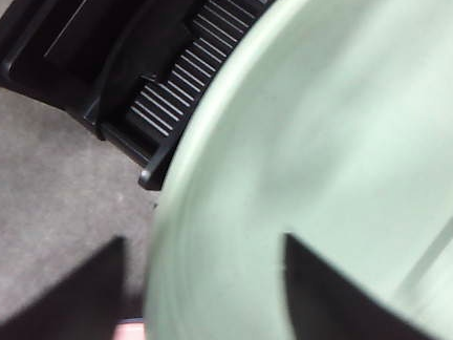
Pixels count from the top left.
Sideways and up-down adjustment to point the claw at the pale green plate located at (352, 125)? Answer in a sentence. The alignment correction needed for the pale green plate located at (352, 125) in the gripper frame is 4.7 centimetres right and 2.2 centimetres up.
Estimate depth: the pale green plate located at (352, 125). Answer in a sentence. The pale green plate located at (352, 125) appears at a camera distance of 14.9 centimetres.
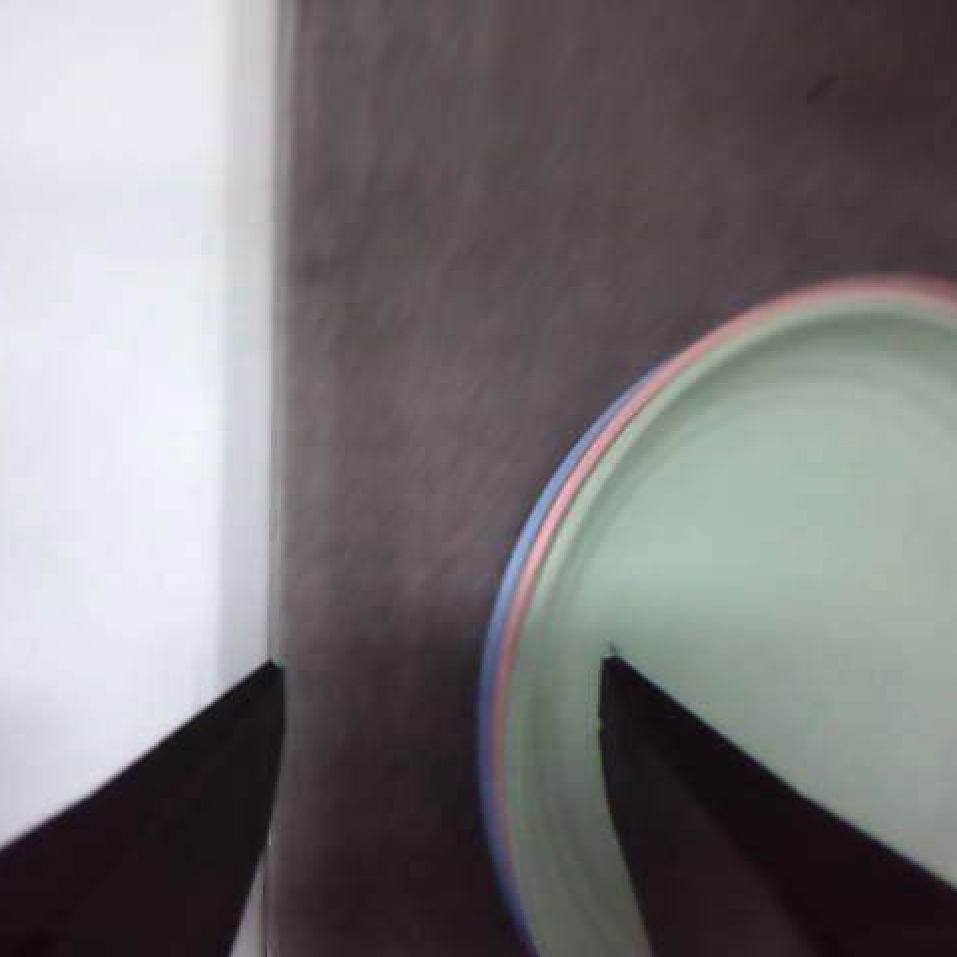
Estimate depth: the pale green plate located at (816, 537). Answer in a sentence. The pale green plate located at (816, 537) appears at a camera distance of 24.8 centimetres.
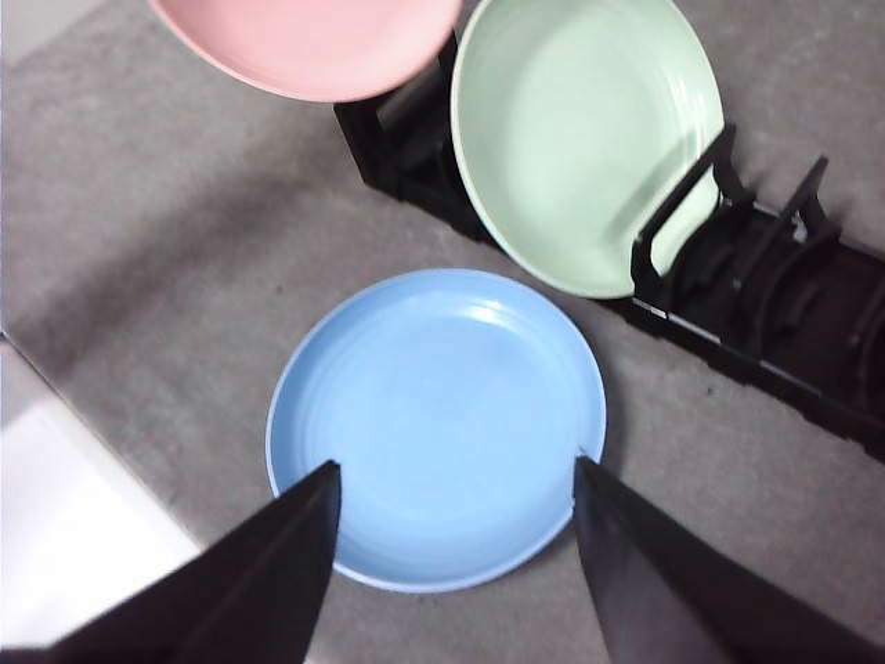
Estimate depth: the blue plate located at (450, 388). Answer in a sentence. The blue plate located at (450, 388) appears at a camera distance of 39.2 centimetres.
